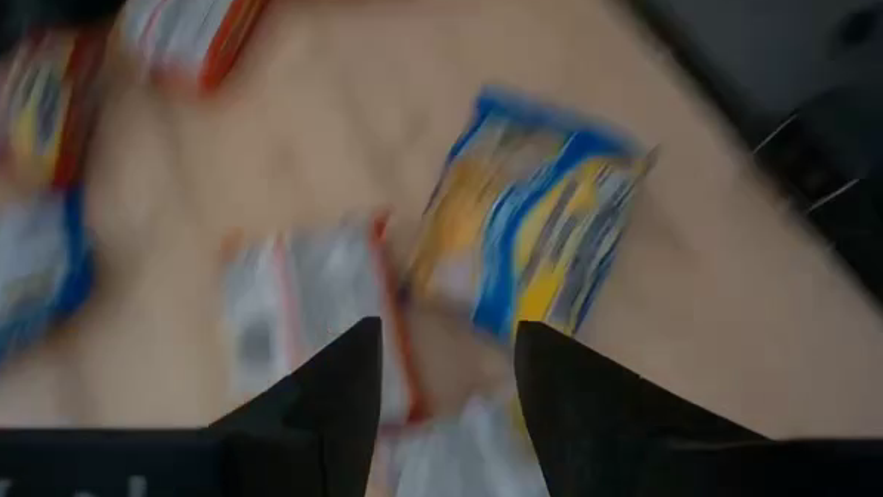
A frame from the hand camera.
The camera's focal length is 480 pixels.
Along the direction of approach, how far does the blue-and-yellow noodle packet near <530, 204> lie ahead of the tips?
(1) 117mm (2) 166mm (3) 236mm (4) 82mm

(2) 166mm

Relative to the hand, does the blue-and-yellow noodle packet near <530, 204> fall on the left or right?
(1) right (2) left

(1) right

